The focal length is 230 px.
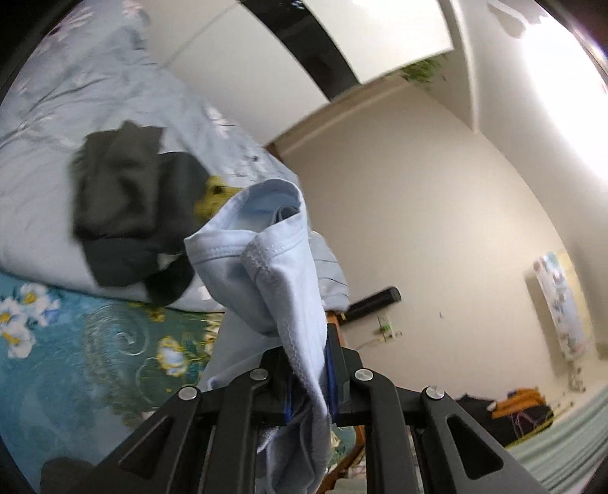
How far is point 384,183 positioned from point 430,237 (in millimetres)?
725

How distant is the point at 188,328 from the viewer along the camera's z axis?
0.47 m

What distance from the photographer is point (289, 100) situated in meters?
1.38

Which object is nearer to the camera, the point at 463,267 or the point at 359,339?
the point at 463,267

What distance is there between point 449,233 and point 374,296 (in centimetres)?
84.7

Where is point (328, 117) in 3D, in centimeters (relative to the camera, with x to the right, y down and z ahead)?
(28.9, -201.1, 275.5)

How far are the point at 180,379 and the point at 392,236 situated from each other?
1974 millimetres

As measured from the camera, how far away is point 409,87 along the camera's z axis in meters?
2.18

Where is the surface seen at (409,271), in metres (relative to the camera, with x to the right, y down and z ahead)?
(0.868, 0.064, 1.859)

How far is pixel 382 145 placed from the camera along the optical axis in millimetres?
2251

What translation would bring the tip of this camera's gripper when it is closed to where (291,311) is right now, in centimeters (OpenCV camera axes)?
(-0.5, -1.8, -4.9)

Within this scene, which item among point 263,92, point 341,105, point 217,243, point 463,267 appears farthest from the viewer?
point 341,105

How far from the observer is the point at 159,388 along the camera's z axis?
34.5 cm

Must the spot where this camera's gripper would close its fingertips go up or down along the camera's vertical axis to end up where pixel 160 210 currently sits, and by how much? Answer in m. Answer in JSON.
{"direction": "up", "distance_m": 0.133}

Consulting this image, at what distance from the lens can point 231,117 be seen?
1.37 metres

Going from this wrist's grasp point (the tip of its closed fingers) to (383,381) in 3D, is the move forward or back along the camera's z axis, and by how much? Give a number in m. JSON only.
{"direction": "back", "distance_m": 0.059}

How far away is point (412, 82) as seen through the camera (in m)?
2.15

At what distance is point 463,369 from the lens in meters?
1.43

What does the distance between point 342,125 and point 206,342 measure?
117.61 inches

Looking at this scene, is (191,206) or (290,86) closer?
(191,206)

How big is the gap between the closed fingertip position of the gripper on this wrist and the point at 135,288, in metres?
0.40

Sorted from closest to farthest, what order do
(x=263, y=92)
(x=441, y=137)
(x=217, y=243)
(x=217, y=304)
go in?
(x=217, y=243) → (x=217, y=304) → (x=263, y=92) → (x=441, y=137)

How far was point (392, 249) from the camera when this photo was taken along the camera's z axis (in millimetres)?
1984

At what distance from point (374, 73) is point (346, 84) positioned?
25.6 centimetres

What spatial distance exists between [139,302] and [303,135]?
318.2 cm

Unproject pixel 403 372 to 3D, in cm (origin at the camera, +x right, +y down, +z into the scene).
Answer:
(80.1, 90.3, 168.8)

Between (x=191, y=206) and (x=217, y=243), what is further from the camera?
(x=191, y=206)
